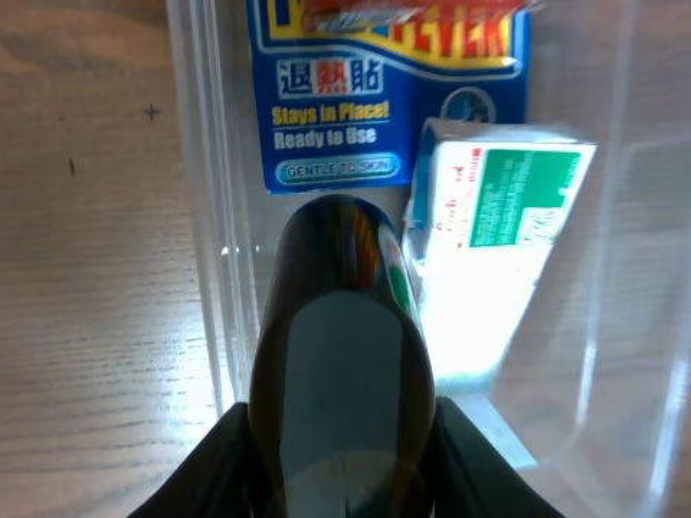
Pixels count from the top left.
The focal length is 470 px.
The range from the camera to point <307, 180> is 16.8 cm.
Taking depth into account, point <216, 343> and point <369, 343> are 15.1 cm apart.
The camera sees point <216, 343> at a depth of 21.1 cm.
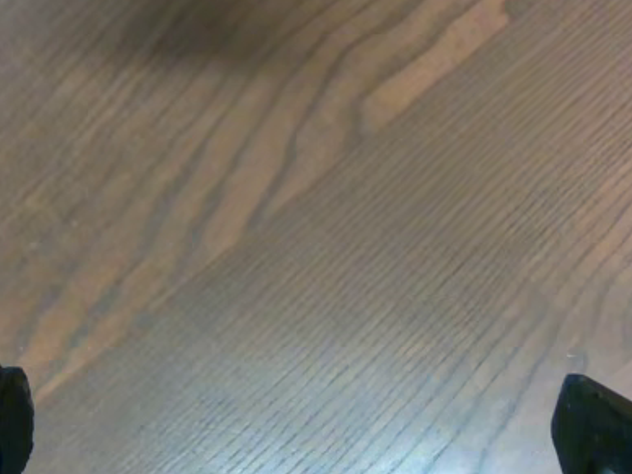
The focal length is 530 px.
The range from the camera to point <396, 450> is 28.1 cm.
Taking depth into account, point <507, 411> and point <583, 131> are 15.5 cm apart.
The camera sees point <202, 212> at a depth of 27.6 cm.
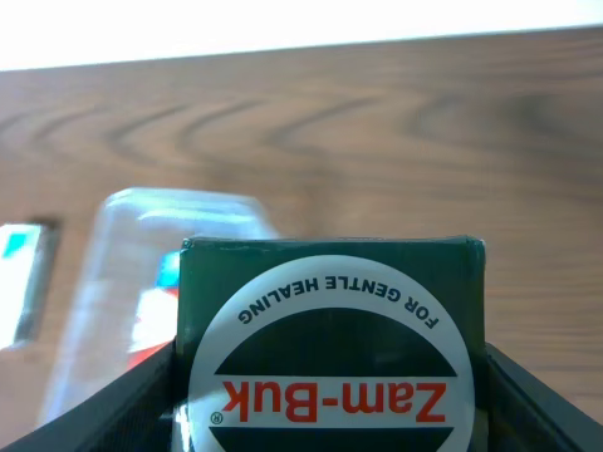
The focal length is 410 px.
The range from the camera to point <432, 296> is 7.9 cm.
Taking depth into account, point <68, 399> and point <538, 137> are 41.3 cm apart.
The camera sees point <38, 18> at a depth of 43.7 cm.
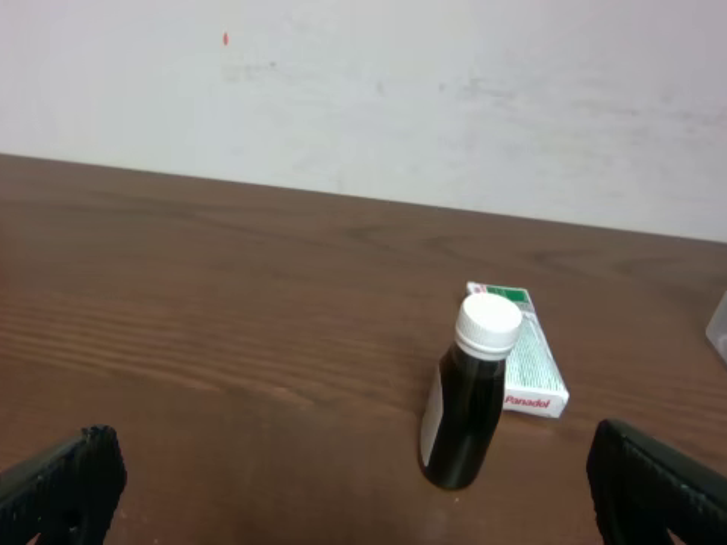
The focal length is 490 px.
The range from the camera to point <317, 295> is 43.2 cm.
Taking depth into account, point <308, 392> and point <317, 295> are 11.6 cm apart.
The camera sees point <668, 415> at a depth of 35.3 cm.
